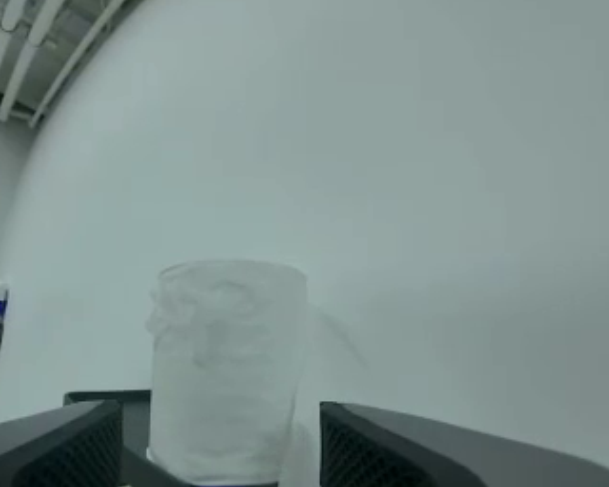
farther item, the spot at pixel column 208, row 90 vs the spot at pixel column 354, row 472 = spot at pixel column 208, row 90
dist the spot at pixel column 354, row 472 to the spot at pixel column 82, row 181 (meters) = 0.671
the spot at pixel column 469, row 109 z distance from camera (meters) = 0.173
